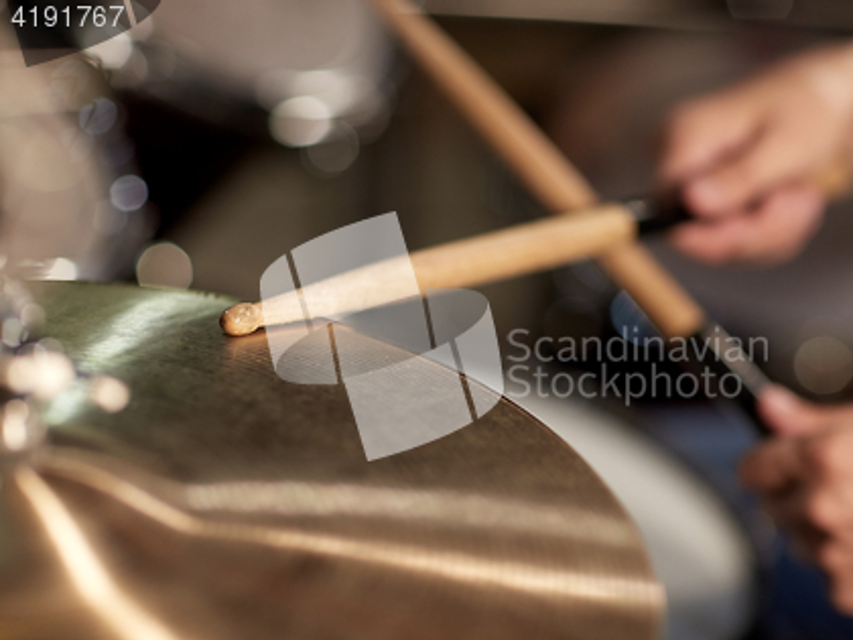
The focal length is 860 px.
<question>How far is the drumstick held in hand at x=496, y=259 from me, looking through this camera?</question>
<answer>48.0 centimetres</answer>
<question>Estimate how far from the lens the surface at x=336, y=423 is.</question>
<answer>34.7 centimetres</answer>
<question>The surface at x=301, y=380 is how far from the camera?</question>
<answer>36.3 centimetres</answer>
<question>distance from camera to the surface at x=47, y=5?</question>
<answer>60.6 centimetres</answer>
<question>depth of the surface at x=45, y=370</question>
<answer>35.7 centimetres</answer>
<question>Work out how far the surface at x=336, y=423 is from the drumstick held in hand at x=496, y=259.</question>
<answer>16.7 centimetres</answer>
